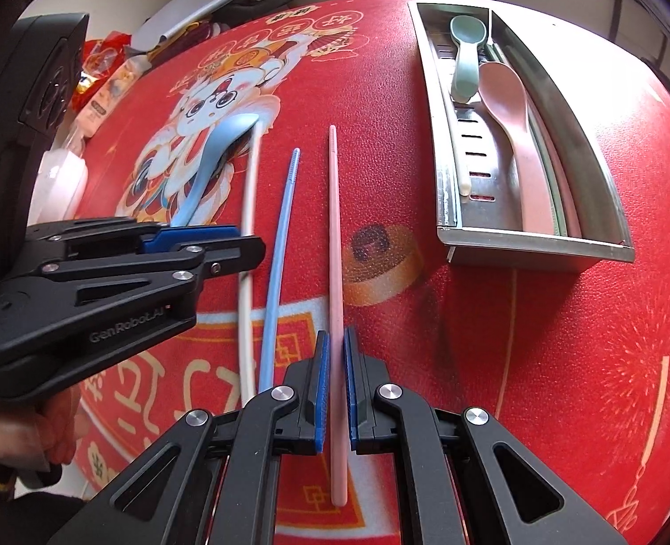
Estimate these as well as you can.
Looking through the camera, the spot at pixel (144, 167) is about 0.25 meters away.
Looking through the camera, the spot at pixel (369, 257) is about 0.14 meters away.
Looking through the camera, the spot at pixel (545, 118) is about 0.12 meters away.
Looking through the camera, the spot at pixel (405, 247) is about 0.13 meters away.
